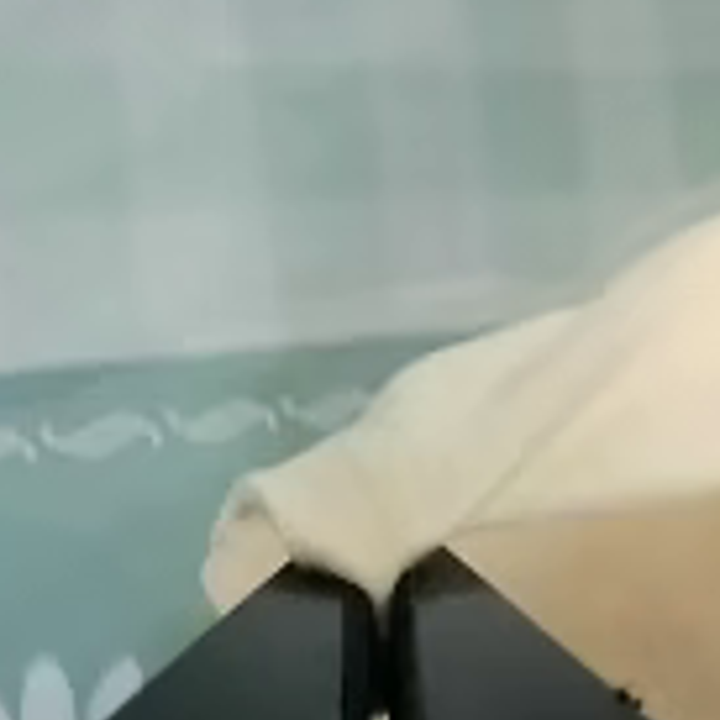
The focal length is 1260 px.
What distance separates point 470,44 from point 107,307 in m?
0.146

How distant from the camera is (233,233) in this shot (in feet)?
1.189

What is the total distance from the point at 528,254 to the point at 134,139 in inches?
5.15

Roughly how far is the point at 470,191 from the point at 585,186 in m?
0.044

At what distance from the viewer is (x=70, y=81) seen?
346mm

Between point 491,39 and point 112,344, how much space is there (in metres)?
0.159

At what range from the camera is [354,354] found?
37.5 cm

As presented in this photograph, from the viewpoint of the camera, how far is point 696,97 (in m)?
0.438

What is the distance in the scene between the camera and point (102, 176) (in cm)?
34.7

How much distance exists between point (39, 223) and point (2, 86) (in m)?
0.037

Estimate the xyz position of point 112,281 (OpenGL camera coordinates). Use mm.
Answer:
(-67, 21, -346)

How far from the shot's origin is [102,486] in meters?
0.339

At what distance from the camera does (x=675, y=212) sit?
0.430 m

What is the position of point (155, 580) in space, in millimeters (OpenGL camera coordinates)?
(-55, -60, -342)

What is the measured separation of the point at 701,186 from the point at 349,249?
0.450 ft

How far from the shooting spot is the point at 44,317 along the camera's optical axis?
0.337 metres

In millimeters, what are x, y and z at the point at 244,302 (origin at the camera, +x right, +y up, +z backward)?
(-33, 17, -362)

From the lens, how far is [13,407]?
0.331 m
